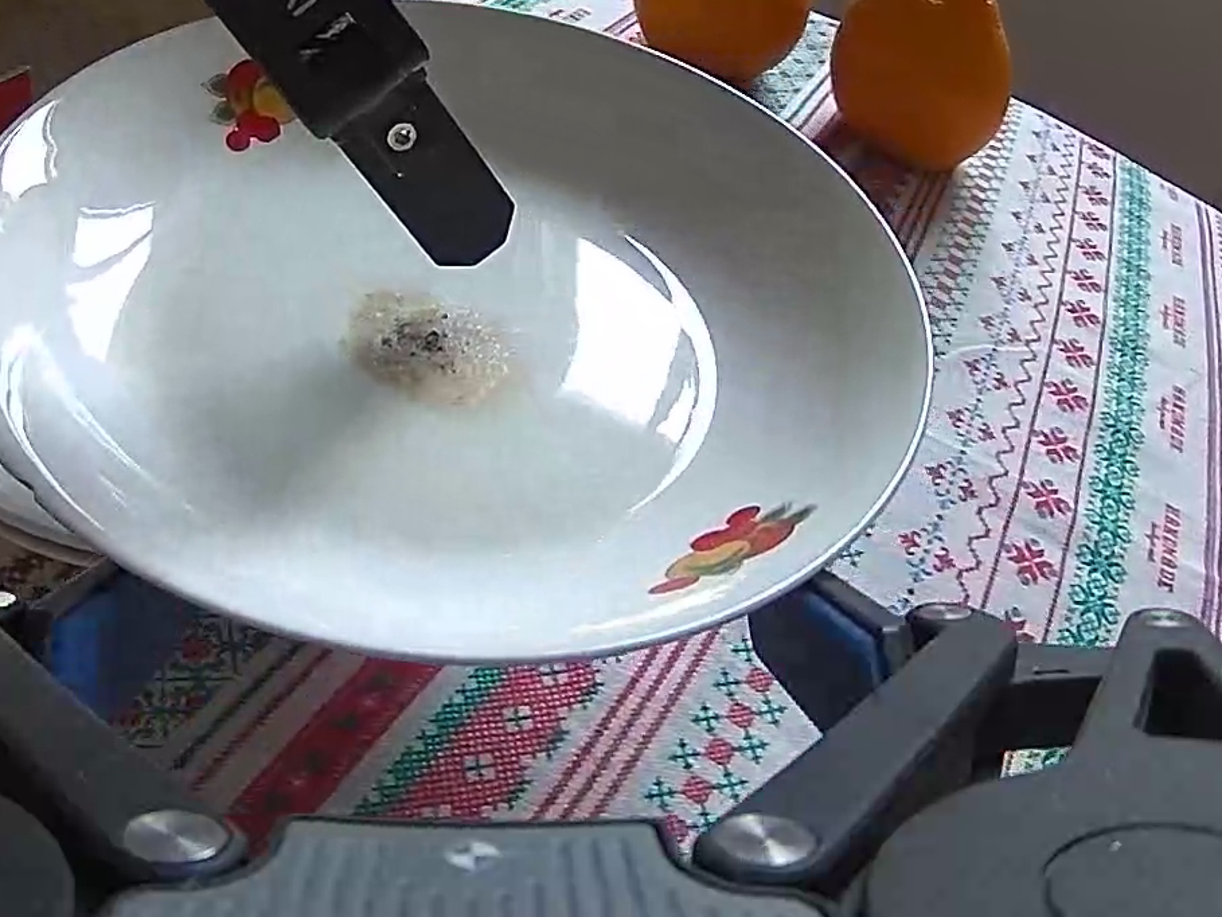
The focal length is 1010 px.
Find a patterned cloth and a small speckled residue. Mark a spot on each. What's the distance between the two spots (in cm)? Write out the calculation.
Patterned cloth: at (1166, 416), depth: about 30.2 cm
Small speckled residue: at (426, 348), depth: about 17.7 cm
Difference across the image: about 26.5 cm
Depth difference = 30.2 - 17.7 = 12.5 cm
Total distance = sqrt(difference across the image^2 + depth difference^2) = sqrt(26.5^2 + 12.5^2) = 29.3 cm
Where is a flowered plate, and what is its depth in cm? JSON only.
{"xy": [590, 440], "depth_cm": 16.5}
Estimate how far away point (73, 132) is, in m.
0.18
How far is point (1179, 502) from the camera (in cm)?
27.2
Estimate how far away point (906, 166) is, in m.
0.40
